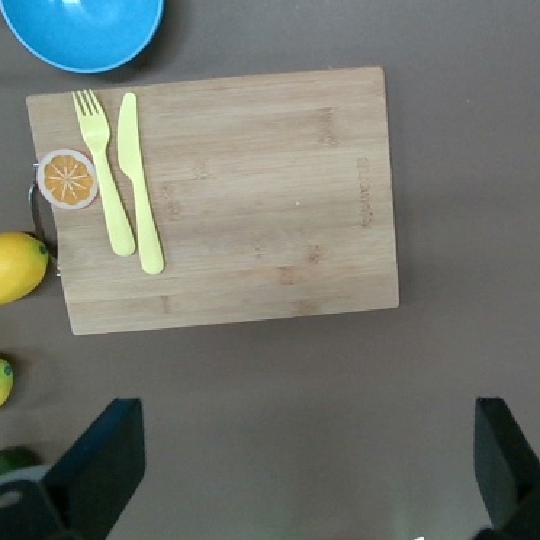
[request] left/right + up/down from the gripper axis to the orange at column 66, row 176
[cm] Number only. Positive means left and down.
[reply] (25.1, -5.1)
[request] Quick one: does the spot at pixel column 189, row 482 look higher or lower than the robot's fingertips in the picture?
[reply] lower
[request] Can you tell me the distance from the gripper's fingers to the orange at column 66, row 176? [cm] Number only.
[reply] 44.4
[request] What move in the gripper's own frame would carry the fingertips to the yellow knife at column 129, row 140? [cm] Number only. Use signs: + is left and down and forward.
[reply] (18.9, -8.4, 36.1)
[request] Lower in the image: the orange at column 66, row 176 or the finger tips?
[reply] the finger tips
